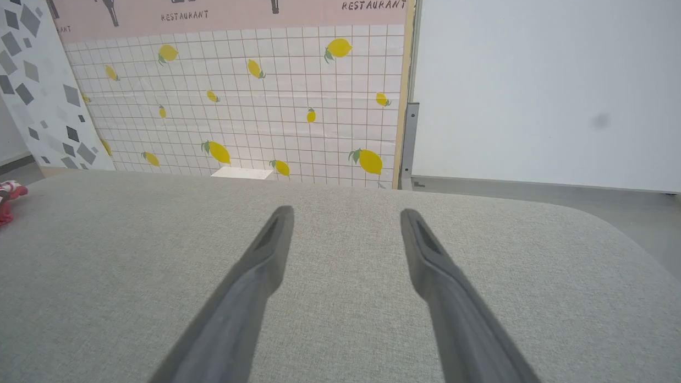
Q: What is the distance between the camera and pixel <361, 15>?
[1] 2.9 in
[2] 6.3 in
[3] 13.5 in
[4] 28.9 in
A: 4
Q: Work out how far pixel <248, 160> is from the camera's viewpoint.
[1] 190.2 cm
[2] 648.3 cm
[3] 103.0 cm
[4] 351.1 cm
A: 3
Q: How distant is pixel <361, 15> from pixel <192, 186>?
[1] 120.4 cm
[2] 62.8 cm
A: 2
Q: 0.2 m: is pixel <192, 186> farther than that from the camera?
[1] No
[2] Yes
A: 2
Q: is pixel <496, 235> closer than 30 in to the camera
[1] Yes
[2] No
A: 1
